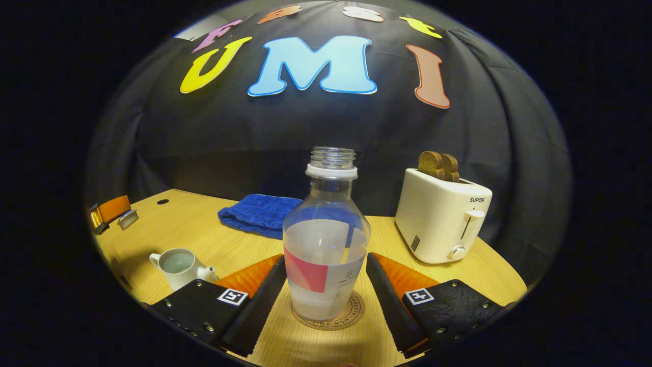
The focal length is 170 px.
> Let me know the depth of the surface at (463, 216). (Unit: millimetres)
Looks like 170 millimetres.
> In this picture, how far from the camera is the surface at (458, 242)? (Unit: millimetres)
181 millimetres.
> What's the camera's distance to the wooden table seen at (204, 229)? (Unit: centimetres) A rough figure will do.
It's roughly 27 centimetres from the lens.
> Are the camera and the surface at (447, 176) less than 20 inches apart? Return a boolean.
True
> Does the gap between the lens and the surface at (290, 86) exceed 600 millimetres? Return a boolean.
False
